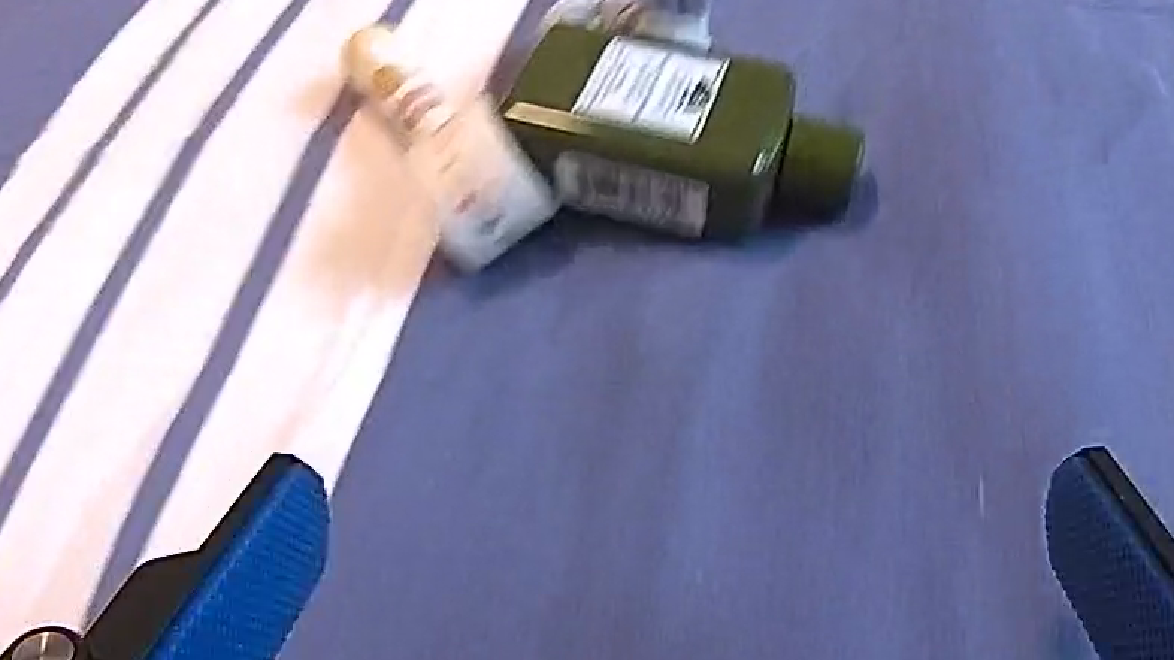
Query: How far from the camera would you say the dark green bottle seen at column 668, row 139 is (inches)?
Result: 7.9
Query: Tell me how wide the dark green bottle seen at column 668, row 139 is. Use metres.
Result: 0.043
